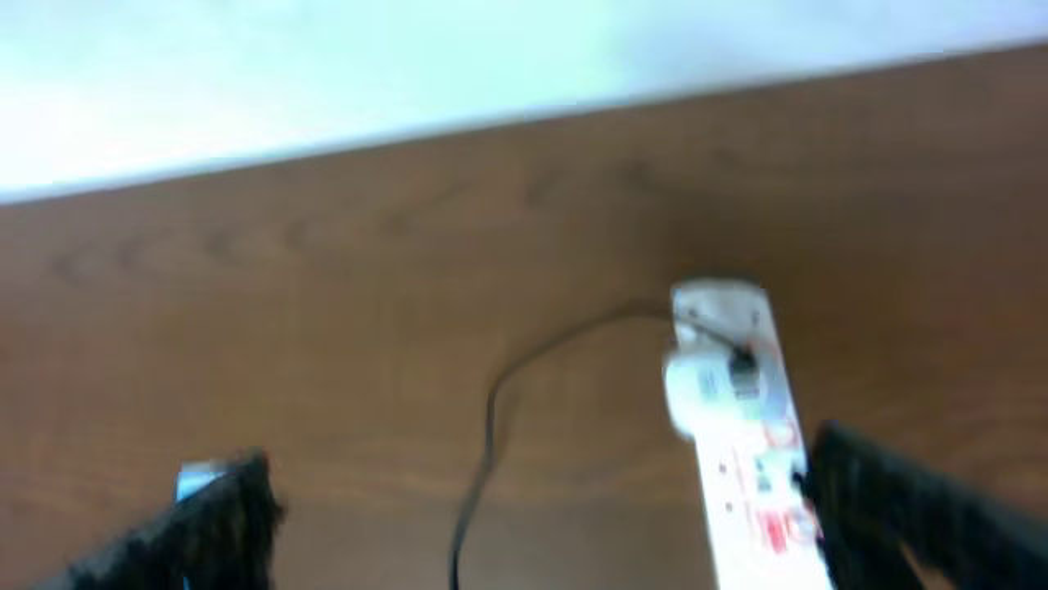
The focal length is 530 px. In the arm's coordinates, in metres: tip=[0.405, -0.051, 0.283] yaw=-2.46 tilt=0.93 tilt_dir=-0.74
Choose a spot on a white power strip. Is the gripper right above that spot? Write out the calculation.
White power strip: pixel (732, 412)
Where the gripper would land: (604, 549)
Gap right in the picture ≈ 0.083 m
Gap up in the picture ≈ 0.070 m
Picture right, in the arm's axes = (cos(yaw), sin(yaw)) = (cos(-2.46), sin(-2.46)) = (-0.777, -0.630)
Picture up, in the arm's axes = (-sin(yaw), cos(yaw)) = (0.630, -0.777)
Move = gap right × picture right + gap up × picture up = 0.083 × (-0.777, -0.630) + 0.070 × (0.630, -0.777) = (-0.020, -0.107) m
Target = tip + move = (0.405, -0.051) + (-0.020, -0.107) = (0.385, -0.158) m
Distance to move = √((-0.020)² + (-0.107)²) = 0.109 m
Lined up (within 0.02 m)? 0.109 ≥ 0.02, so no
